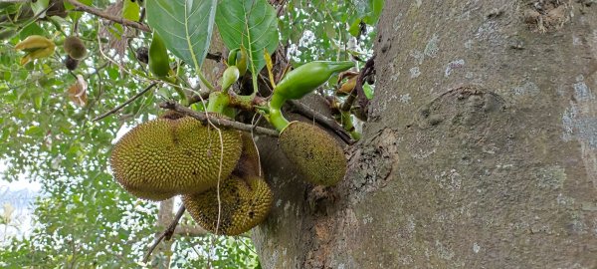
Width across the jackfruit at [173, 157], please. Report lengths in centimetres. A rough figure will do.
12 centimetres.
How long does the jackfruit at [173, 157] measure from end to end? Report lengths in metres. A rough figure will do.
0.20 metres.
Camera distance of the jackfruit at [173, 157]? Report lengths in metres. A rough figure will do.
1.33 metres.
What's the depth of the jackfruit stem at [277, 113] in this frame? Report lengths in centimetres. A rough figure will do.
138 centimetres.
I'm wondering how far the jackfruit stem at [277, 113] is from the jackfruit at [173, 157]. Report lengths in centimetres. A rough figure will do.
18 centimetres.
